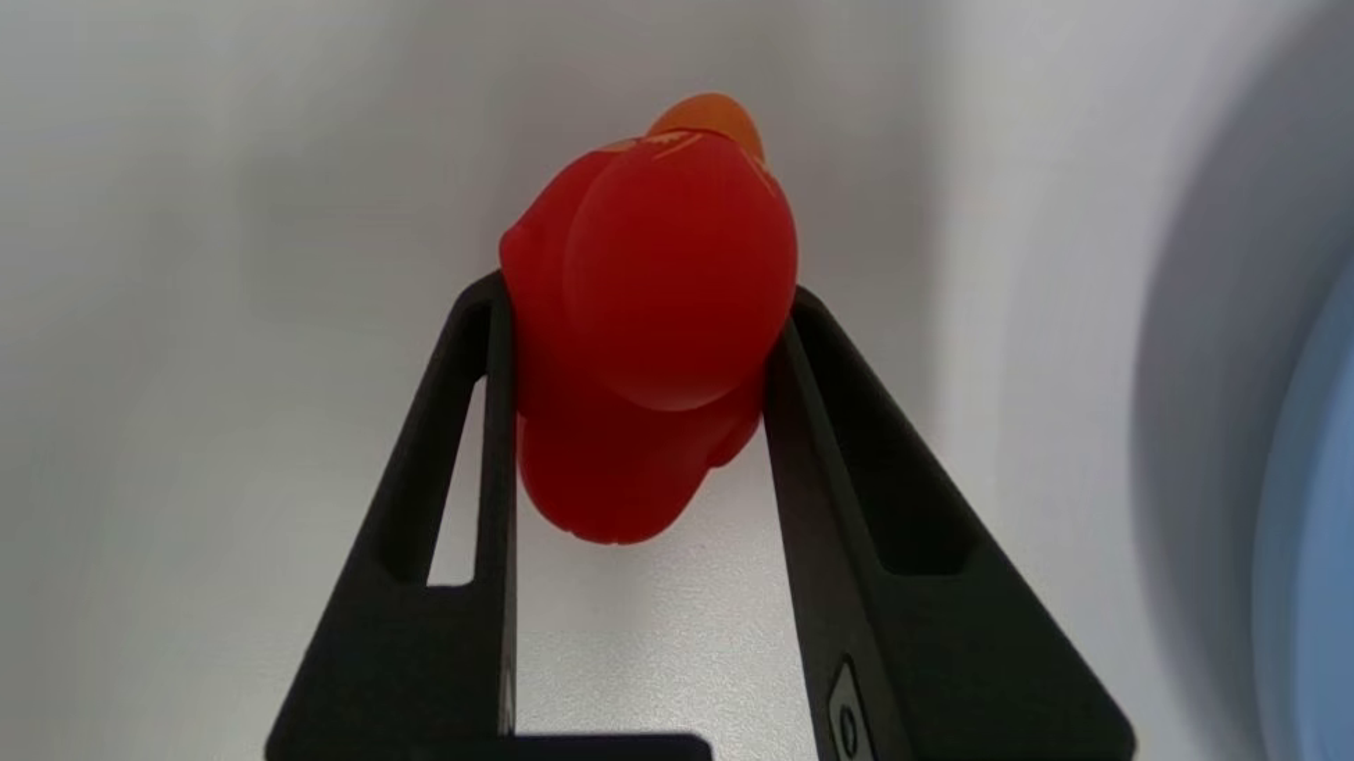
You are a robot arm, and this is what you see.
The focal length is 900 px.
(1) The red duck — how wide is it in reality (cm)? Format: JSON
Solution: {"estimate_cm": 3.3}
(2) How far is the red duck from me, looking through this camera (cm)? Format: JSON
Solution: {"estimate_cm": 10.0}
